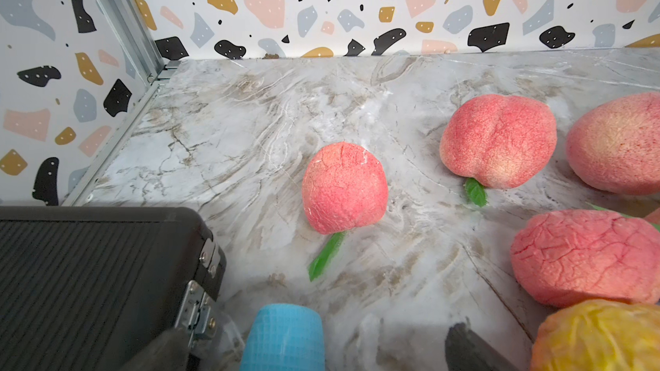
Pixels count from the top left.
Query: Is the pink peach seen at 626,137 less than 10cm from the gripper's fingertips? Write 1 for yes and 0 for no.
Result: 0
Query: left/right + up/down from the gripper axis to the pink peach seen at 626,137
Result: 21.5cm to the right, 3.5cm up
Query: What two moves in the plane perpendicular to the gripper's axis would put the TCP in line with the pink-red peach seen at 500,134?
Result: 13.1cm to the right, 3.6cm up
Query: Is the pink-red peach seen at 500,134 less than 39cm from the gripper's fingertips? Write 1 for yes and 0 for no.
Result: 1
